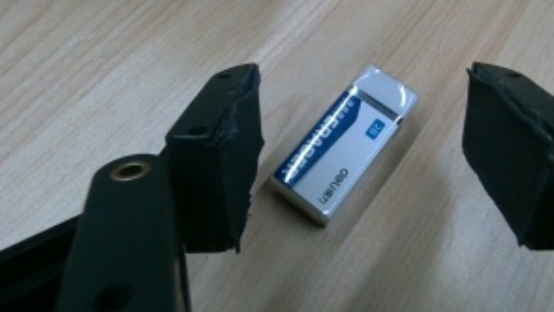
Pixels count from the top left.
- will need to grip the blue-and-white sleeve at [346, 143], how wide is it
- about 1.7 centimetres
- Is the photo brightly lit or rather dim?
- The photo is rather dim, with soft shadows on the table.
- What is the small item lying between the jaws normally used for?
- It is normally used for rubbing out pencil marks.
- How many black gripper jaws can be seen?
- Two
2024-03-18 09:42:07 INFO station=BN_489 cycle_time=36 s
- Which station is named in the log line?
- BN_489
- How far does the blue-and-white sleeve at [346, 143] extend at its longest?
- about 4.2 centimetres
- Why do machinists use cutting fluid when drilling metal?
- It cools and lubricates the drill bit so that it cuts better and lasts longer.
